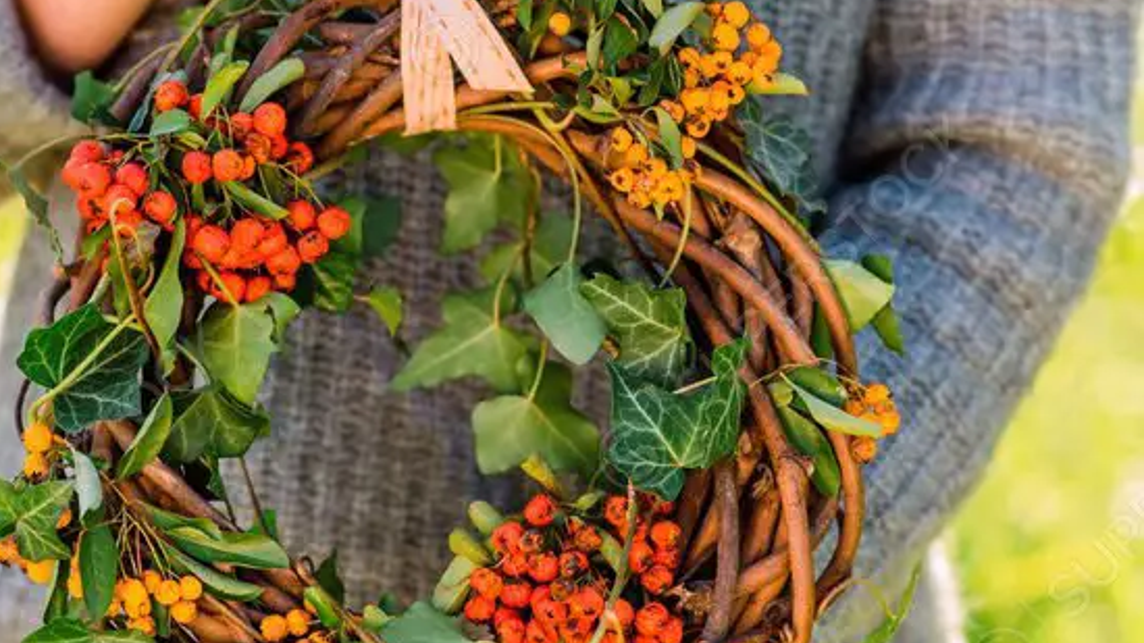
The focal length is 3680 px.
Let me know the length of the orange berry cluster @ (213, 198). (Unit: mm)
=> Roughly 91 mm.
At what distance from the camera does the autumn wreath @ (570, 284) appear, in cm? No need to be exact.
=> Roughly 121 cm.
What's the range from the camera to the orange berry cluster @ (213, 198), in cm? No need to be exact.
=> Roughly 118 cm.
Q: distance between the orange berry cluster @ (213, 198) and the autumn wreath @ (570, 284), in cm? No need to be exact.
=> Roughly 12 cm.
